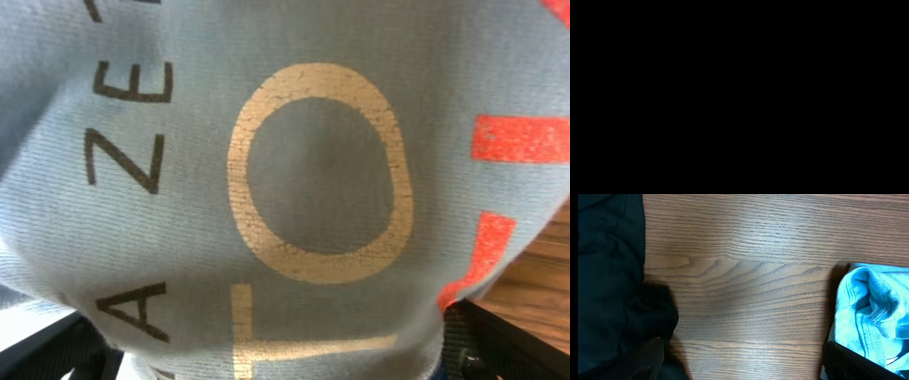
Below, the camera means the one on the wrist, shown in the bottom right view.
Does the black cloth located at (609, 271) lie closer than 400 millimetres to the tips of the claw?
Answer: yep
